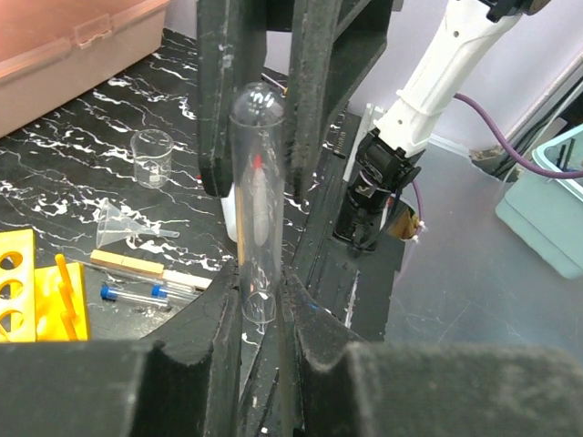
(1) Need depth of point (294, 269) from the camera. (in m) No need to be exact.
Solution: 0.56 metres
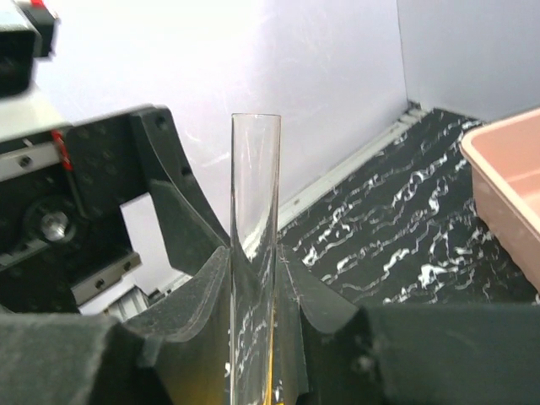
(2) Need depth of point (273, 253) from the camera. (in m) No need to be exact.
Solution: 0.13 metres
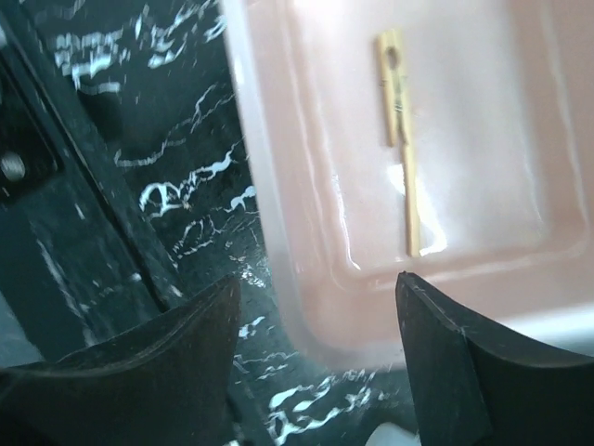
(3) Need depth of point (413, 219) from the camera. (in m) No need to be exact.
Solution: 0.31 metres
